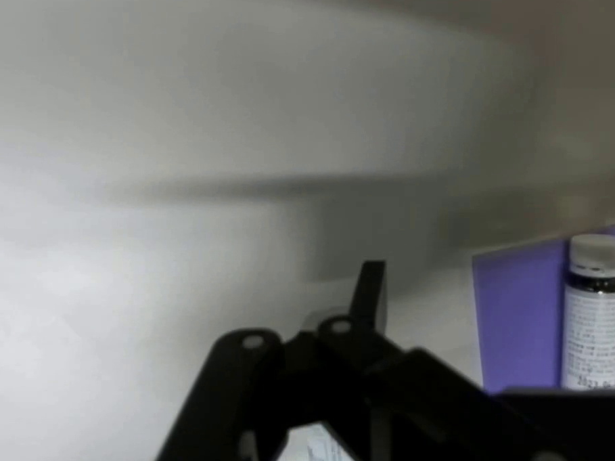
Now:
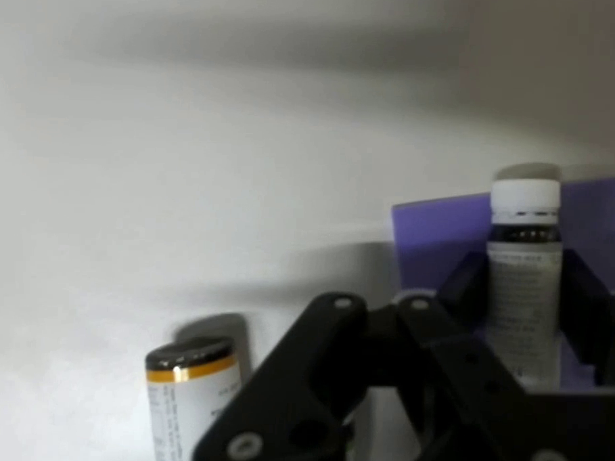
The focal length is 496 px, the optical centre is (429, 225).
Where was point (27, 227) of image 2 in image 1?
[186, 294]
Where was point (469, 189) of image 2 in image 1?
[536, 238]
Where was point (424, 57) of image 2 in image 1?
[509, 129]
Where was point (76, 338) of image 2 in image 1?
hidden
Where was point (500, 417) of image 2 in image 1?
on the gripper
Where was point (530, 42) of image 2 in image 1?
[591, 112]
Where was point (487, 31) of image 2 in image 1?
[559, 104]
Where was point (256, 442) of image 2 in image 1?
on the gripper
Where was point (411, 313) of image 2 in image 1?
on the gripper
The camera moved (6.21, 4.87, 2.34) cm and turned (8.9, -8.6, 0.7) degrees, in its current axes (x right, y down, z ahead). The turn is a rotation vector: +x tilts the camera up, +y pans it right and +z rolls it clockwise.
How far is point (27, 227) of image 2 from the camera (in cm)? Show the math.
Match in image 1: (186, 294)
Lens distortion: small
With the camera's turn undone = (186, 294) rotated by (-8.9, 8.6, -0.7) degrees = (268, 371)
Parallax in x = 268 - 27 = 241 px
Pixels from centre = 268 - 429 = -161 px
Depth = (focal length · move right - pixels from centre · move ahead) / parallax = (496 · 6.21 - (-161) · 2.34) / 241 = (3080.16 - (-376.74)) / 241 = 3456.9 / 241 = 14.3 cm
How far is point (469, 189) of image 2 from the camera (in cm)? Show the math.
Match in image 1: (536, 238)
Lens distortion: small
With the camera's turn undone = (536, 238) rotated by (-8.9, 8.6, -0.7) degrees = (620, 317)
Parallax in x = 620 - 469 = 151 px
Pixels from centre = 620 - 429 = 191 px
Depth = (focal length · move right - pixels from centre · move ahead) / parallax = (496 · 6.21 - 191 · 2.34) / 151 = (3080.16 - 446.94) / 151 = 2633.22 / 151 = 17.4 cm
